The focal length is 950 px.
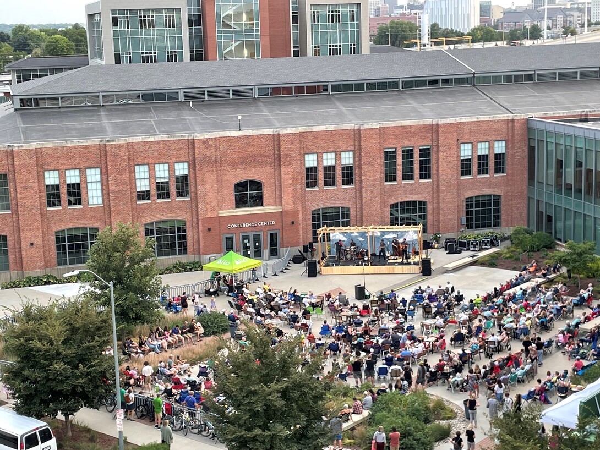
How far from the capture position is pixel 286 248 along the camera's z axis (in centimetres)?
5862

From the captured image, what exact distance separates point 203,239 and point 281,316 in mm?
13619

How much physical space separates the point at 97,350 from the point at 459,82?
41088mm

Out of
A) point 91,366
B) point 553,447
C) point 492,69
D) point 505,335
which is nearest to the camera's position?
point 553,447

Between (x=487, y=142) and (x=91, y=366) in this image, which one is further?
(x=487, y=142)

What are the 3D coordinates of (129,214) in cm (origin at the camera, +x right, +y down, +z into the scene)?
(-1011, -60, 5616)

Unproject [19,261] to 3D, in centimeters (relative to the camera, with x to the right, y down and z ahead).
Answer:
(-1618, 208, 5462)

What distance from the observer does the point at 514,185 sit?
6144 cm

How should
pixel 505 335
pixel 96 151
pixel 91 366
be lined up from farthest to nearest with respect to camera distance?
pixel 96 151, pixel 505 335, pixel 91 366

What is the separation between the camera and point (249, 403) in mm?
26219

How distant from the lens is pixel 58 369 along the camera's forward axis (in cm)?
3212

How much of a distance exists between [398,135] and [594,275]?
1641 centimetres

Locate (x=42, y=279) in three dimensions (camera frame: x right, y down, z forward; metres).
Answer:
(-14.77, 3.11, 54.31)

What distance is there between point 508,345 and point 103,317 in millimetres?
16912

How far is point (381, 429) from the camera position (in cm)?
2917

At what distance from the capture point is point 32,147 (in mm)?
53906

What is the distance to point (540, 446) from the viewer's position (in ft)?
75.5

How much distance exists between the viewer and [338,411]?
2700 cm

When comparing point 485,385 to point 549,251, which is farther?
point 549,251

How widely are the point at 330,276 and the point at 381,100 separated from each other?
598 inches

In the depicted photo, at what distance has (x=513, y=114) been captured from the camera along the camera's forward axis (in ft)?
199

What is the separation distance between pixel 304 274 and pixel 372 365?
18.6m
